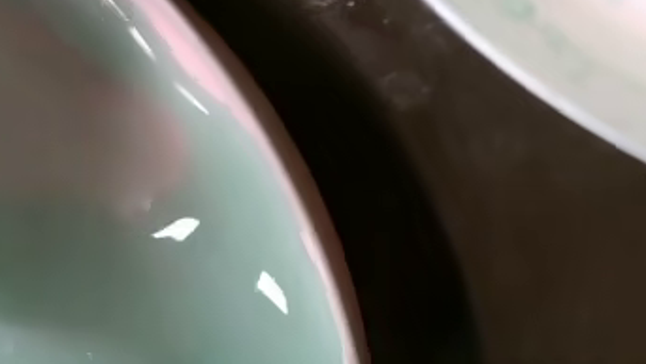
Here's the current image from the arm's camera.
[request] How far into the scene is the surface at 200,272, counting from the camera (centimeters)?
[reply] The depth is 10.5 centimeters.
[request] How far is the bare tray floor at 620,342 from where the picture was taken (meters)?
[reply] 0.087 meters, roughly.
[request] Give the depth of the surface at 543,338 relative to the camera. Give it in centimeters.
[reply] 9.2 centimeters, roughly.
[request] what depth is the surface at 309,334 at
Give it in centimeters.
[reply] Depth: 9.9 centimeters.
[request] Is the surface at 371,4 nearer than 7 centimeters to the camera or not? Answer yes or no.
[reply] No
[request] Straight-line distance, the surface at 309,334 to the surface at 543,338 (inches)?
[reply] Approximately 1.5 inches.
